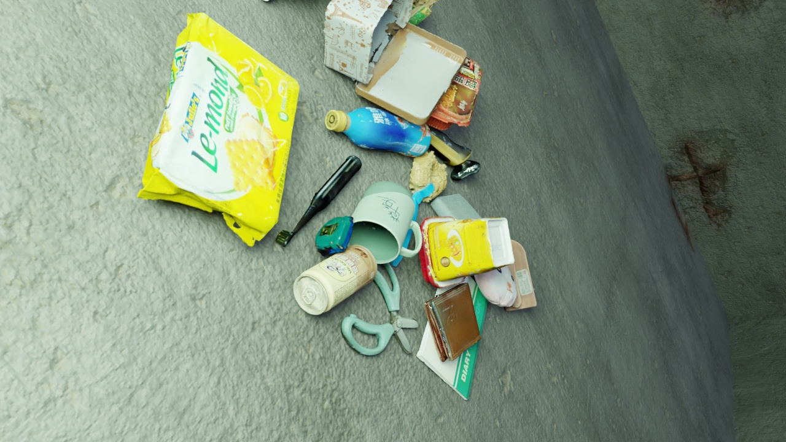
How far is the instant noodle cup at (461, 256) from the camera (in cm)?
90.7
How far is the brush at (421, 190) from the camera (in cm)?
94.9
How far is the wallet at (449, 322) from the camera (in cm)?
92.9
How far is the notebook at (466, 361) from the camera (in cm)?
97.3
